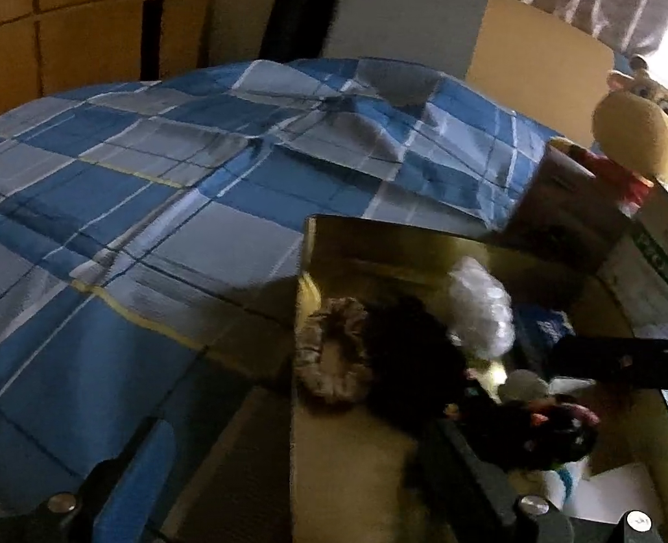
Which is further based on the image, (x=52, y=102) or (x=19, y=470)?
(x=52, y=102)

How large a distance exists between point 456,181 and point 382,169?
0.104 meters

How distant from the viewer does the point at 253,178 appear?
1.330 feet

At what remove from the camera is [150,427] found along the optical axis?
0.310 ft

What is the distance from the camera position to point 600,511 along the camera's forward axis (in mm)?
175

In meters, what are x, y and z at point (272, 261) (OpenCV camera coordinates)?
(-0.049, -0.008, 0.316)

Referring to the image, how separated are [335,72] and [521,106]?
49.5 cm

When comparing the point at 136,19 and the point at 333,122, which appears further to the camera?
the point at 136,19

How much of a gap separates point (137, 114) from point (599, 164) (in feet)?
1.999

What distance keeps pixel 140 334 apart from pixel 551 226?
14.42 inches

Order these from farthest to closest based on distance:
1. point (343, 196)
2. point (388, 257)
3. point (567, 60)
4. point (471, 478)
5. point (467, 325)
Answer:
1. point (567, 60)
2. point (343, 196)
3. point (388, 257)
4. point (467, 325)
5. point (471, 478)

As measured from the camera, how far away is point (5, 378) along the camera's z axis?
0.178 meters

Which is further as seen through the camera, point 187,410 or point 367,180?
point 367,180

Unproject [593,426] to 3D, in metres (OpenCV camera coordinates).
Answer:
(0.135, 0.074, 0.160)

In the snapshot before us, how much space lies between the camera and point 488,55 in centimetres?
86.4

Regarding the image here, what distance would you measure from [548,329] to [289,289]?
20.1 cm

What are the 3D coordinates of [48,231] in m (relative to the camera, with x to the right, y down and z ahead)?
(-0.251, -0.043, 0.288)

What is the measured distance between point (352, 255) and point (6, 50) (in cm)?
81.4

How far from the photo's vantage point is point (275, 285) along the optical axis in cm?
29.6

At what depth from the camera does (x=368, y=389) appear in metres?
0.228

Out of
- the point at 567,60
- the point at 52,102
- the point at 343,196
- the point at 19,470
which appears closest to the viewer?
the point at 19,470

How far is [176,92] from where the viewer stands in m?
0.614

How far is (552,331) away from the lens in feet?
0.887
